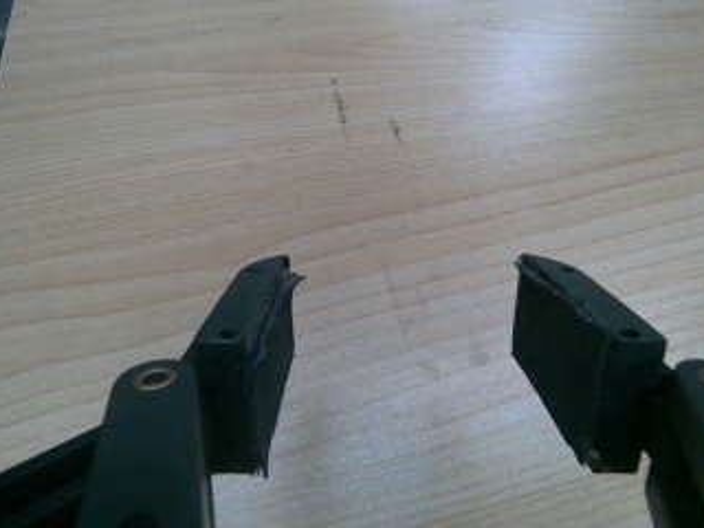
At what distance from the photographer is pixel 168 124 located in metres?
0.202

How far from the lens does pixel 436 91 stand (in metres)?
0.213

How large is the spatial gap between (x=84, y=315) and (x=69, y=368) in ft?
0.059

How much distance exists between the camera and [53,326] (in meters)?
0.154

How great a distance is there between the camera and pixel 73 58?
0.225 meters

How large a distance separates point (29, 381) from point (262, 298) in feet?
0.351

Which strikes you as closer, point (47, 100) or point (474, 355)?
point (474, 355)

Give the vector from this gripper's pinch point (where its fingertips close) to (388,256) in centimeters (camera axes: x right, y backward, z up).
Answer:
(0.2, -5.6, 0.9)

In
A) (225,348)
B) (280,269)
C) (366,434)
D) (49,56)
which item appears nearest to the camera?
(225,348)

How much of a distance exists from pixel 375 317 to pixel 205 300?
0.186 ft

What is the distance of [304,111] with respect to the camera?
20.6cm

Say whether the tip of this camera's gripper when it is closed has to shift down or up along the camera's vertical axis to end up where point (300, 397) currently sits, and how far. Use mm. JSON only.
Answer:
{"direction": "down", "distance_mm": 33}

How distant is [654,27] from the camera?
0.239m

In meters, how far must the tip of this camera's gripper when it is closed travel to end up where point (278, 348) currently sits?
0.036

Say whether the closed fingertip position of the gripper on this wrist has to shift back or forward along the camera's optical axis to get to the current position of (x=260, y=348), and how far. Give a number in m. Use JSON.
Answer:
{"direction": "back", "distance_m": 0.035}

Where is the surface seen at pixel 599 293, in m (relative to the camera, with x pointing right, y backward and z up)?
(0.043, -0.083, -0.005)

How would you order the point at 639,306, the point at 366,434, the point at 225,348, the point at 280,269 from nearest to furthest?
the point at 225,348 < the point at 280,269 < the point at 366,434 < the point at 639,306

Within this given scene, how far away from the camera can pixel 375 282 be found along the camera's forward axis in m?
0.163

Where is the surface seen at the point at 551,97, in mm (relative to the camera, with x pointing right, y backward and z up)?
(89, -211, 74)

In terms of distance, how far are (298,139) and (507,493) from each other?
14.8cm

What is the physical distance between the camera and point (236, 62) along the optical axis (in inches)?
8.79

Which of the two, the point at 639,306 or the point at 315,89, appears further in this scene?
the point at 315,89

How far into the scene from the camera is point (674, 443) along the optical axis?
0.213 feet

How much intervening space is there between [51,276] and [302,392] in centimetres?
9.8

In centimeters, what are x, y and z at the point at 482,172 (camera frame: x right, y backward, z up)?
(5.2, -18.8, 3.6)

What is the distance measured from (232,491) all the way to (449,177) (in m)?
0.133

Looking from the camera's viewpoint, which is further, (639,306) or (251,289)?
(639,306)
